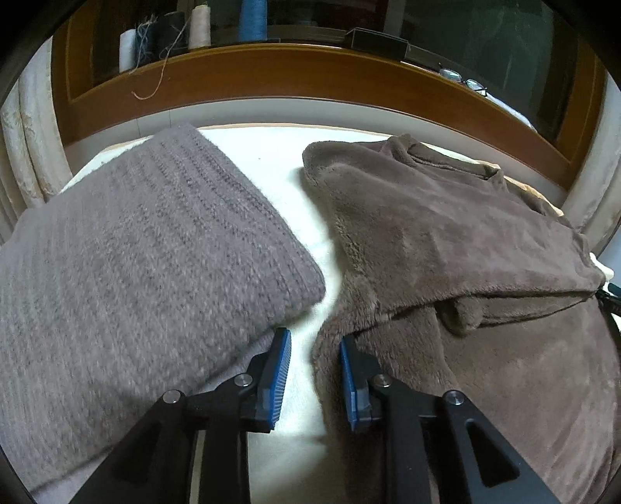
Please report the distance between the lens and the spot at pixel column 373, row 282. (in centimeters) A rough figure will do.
Close to 13 cm.
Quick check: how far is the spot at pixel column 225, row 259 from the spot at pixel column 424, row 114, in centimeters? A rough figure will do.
They're about 50 cm apart.
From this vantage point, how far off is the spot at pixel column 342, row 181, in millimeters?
About 192 mm.
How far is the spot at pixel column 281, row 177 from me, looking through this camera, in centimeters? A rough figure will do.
That's 25 cm.
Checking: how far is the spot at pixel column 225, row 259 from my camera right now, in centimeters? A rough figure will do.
Close to 10 cm.
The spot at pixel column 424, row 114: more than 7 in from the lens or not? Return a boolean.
True
